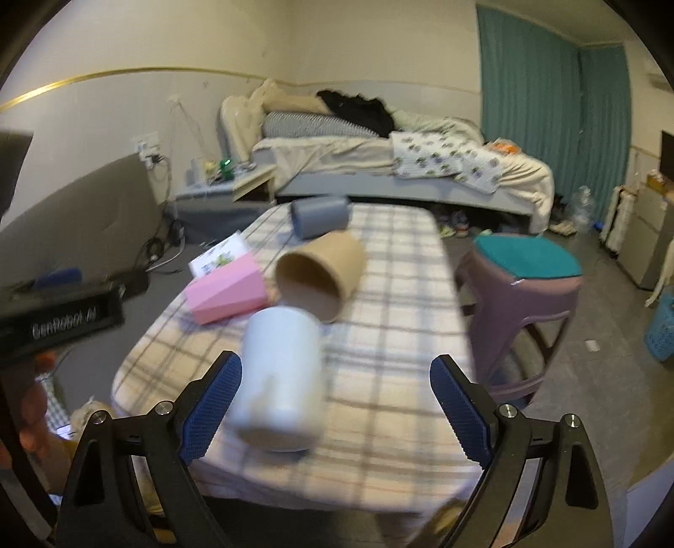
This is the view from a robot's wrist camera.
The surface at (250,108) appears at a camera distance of 4.7 feet.
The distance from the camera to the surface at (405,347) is 0.8 feet.
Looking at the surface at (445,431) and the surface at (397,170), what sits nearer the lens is the surface at (445,431).
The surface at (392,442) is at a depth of 0.6 feet.
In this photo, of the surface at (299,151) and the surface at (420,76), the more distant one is the surface at (420,76).
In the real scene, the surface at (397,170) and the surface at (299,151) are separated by 1.9 feet, point to point.
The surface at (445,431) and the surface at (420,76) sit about 10.0 feet from each other.
